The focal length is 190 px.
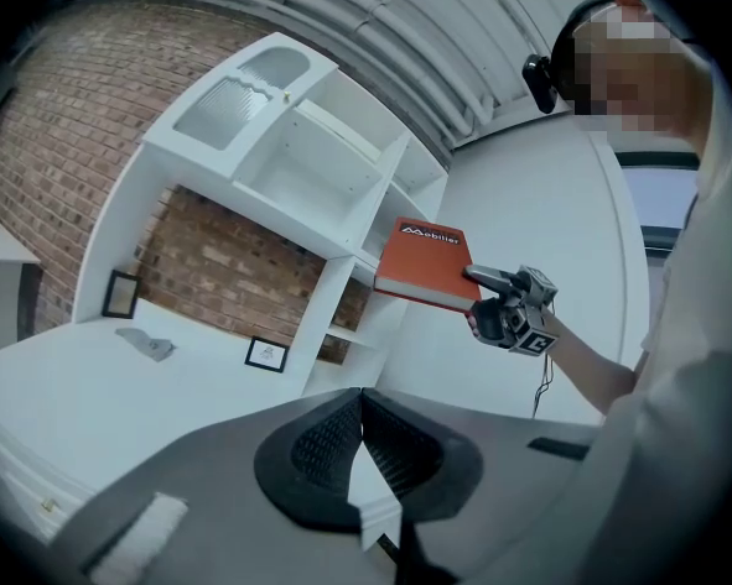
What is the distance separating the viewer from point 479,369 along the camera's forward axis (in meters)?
0.728

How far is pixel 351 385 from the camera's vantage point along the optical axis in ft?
2.499

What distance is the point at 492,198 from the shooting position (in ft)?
3.241

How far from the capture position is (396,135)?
70.6 centimetres

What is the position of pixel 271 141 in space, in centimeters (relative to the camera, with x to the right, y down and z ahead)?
(-30.9, -51.2, 48.9)

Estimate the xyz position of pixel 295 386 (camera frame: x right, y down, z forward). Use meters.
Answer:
(-0.230, 0.310, 0.549)

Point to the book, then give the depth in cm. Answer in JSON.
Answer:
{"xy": [424, 266], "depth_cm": 31.4}

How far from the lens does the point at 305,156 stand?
63.6 cm

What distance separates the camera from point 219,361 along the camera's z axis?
0.538 m

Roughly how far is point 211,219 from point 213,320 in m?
0.405

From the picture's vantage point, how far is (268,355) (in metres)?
0.652

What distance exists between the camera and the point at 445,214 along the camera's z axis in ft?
4.059

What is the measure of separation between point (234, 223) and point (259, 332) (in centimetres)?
46.3

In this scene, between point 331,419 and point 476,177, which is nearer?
point 331,419

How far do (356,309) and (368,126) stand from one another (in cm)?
89.4

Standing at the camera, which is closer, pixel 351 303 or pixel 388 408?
pixel 388 408

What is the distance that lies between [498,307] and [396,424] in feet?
0.971
